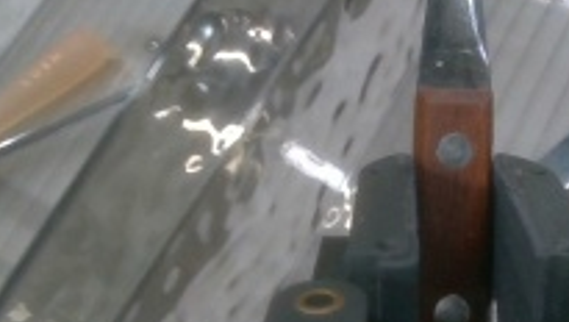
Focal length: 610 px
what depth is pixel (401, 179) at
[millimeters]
88 mm.
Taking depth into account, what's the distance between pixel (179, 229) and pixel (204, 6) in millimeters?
67 mm.
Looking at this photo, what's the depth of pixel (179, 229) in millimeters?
160 mm.
